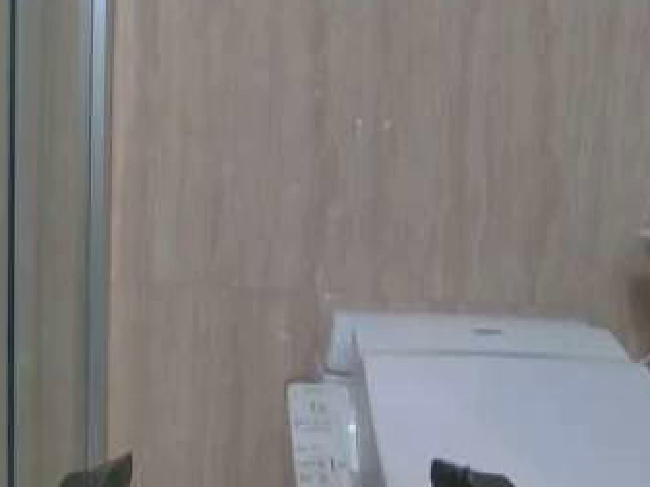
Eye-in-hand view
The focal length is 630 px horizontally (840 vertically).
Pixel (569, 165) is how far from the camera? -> 114.7 centimetres
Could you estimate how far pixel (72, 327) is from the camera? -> 97.9 centimetres
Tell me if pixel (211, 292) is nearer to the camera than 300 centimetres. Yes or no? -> Yes
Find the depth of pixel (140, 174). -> 103.8 centimetres
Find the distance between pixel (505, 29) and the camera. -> 112.8 centimetres
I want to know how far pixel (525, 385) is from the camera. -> 78.7 centimetres
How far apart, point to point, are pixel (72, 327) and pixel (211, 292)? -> 23.3 centimetres
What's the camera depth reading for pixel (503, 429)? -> 72.4 centimetres
